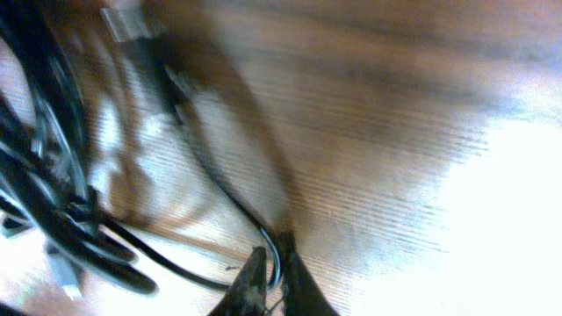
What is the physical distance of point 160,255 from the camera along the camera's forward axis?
0.411ft

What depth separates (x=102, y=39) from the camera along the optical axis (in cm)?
7.2

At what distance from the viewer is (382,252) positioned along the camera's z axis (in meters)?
0.081

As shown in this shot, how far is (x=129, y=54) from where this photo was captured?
7.2 cm

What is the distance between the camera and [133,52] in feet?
0.234

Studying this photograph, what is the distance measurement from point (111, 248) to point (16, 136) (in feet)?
0.189

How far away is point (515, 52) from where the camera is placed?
4.7 cm

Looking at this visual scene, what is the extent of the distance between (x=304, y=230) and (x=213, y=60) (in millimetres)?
54

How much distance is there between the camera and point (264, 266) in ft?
0.257

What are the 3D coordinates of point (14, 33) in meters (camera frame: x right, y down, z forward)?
(-0.071, -0.033, 0.076)

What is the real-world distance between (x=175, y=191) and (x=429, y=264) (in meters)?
0.081

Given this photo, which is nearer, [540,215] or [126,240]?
[540,215]

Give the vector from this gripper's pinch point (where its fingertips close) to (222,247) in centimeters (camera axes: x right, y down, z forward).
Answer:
(-2.1, -0.1, 1.1)

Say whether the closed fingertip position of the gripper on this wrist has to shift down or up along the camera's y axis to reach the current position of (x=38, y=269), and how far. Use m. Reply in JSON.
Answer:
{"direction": "down", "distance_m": 0.043}

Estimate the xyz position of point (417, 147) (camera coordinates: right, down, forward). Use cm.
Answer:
(3.0, -0.2, 6.1)

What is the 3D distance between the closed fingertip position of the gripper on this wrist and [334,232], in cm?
2.4

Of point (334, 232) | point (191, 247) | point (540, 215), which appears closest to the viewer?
point (540, 215)

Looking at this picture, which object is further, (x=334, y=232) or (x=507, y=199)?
(x=334, y=232)

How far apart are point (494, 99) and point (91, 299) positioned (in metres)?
0.240

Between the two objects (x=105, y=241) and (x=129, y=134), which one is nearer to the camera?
(x=129, y=134)

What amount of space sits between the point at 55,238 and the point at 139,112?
0.224ft

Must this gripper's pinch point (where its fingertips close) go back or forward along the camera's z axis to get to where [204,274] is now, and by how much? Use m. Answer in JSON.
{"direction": "forward", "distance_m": 0.027}

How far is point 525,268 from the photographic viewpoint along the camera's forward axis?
0.225ft

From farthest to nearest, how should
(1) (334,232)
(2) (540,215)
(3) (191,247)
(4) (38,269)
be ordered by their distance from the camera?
(4) (38,269) > (3) (191,247) > (1) (334,232) > (2) (540,215)

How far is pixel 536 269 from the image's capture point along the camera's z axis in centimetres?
6.8

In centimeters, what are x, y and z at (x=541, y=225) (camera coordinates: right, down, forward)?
(5.7, 1.5, 6.1)
